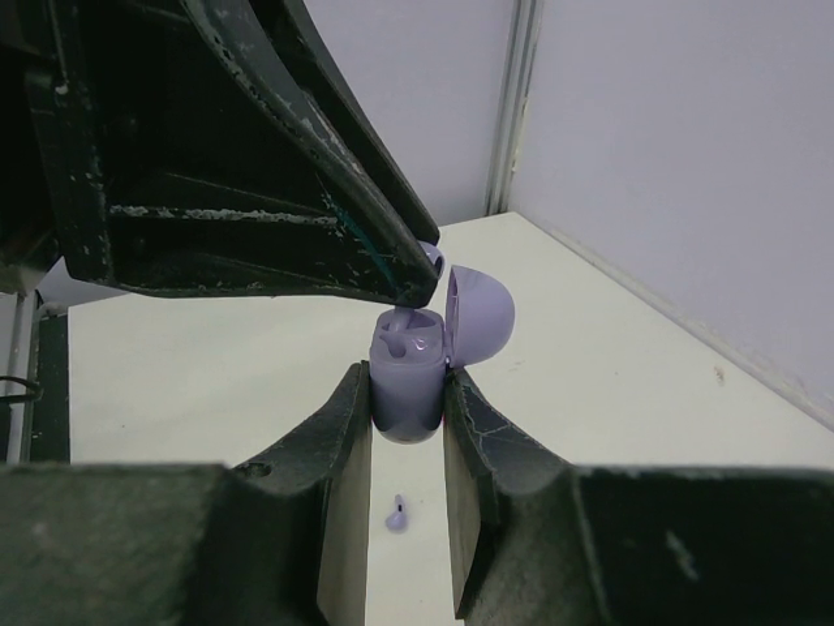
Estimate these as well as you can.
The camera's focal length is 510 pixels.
I need the width of the lid at [478, 303]. Roughly is fine.
=> Approximately 18 mm.
For the log: distance between the lilac charging case at [415, 346] and the lid at [478, 303]? Roughly is fine.
=> Approximately 20 mm.
